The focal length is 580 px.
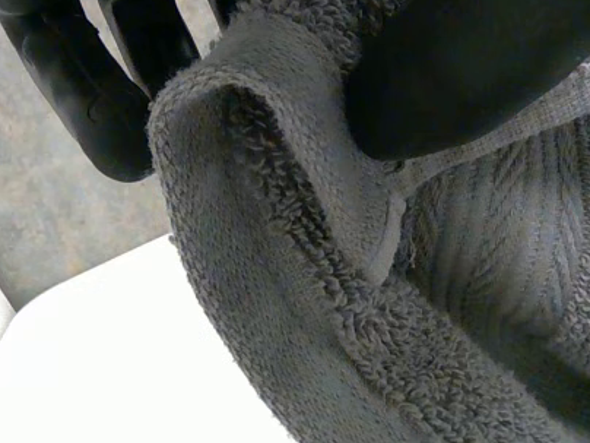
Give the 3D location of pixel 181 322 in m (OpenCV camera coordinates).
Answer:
(-0.101, 0.089, 0.520)

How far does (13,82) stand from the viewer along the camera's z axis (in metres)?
0.612

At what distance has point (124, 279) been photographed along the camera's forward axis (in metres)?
0.633

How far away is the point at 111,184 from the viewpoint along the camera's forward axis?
66.9cm

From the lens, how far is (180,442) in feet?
1.296

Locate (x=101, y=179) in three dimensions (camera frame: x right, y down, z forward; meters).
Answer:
(-0.225, -0.050, 0.664)

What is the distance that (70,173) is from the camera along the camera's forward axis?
2.148ft

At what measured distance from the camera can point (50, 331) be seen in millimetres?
590

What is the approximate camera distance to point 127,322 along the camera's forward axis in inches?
21.73

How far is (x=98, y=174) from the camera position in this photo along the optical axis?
2.170ft

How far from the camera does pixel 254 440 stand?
14.70 inches
